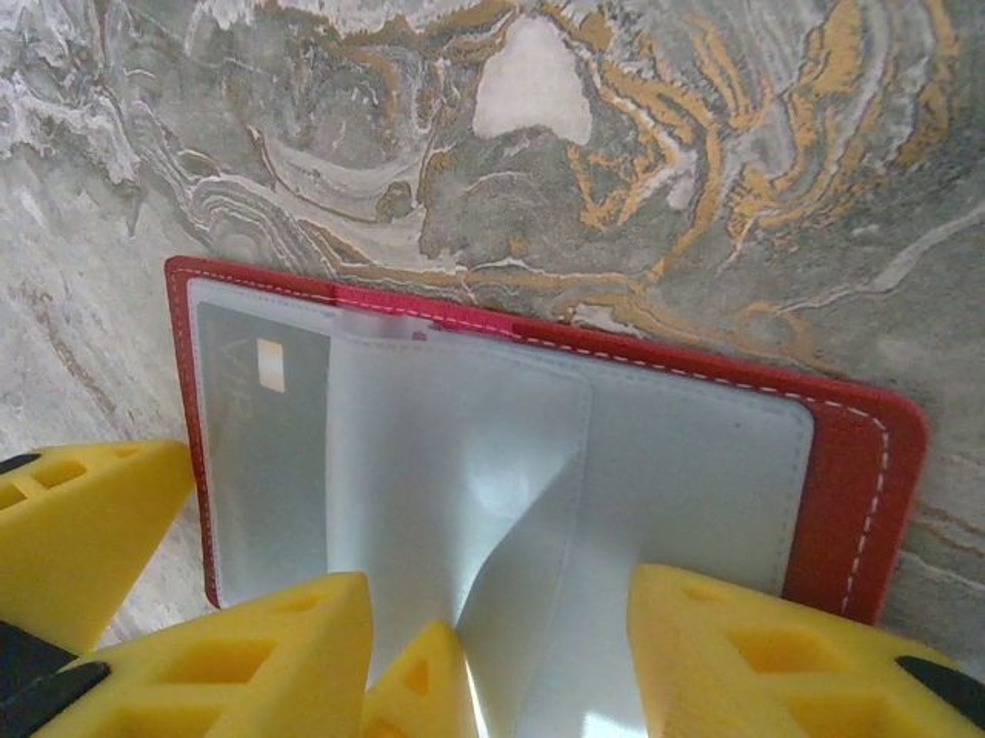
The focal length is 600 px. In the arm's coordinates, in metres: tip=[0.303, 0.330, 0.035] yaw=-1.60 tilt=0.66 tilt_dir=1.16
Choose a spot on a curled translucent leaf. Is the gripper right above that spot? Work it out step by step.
Curled translucent leaf: at (471, 460)
Going straight down, the gripper lands at: (550, 556)
Error right in the image: about -0.016 m
Error up in the image: about 0.016 m
Image right, in the arm's axes = (cos(yaw), sin(yaw)) = (cos(-1.60), sin(-1.60)) = (-0.029, -1.000)
Image up, in the arm's axes = (-sin(yaw), cos(yaw)) = (1.000, -0.029)
Move = error right * image right + error up * image up = -0.016 * (-0.029, -1.000) + 0.016 * (1.000, -0.029) = (0.016, 0.016) m
Target = tip + move = (0.303, 0.330) + (0.016, 0.016) = (0.319, 0.346) m
Distance to move = sqrt(0.016^2 + 0.016^2) = 0.023 m
Lined up (within 0.02 m)? 0.023 >= 0.02, so no
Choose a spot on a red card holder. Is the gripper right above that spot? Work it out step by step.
Red card holder: at (862, 463)
Going straight down, the gripper lands at: (550, 556)
Error right in the image: about 0.044 m
Error up in the image: about 0.026 m
Image right, in the arm's axes = (cos(yaw), sin(yaw)) = (cos(-1.60), sin(-1.60)) = (-0.029, -1.000)
Image up, in the arm's axes = (-sin(yaw), cos(yaw)) = (1.000, -0.029)
Move = error right * image right + error up * image up = 0.044 * (-0.029, -1.000) + 0.026 * (1.000, -0.029) = (0.025, -0.045) m
Target = tip + move = (0.303, 0.330) + (0.025, -0.045) = (0.328, 0.285) m
Distance to move = sqrt(0.025^2 + (-0.045)^2) = 0.051 m
Lined up (within 0.02 m)? 0.051 >= 0.02, so no
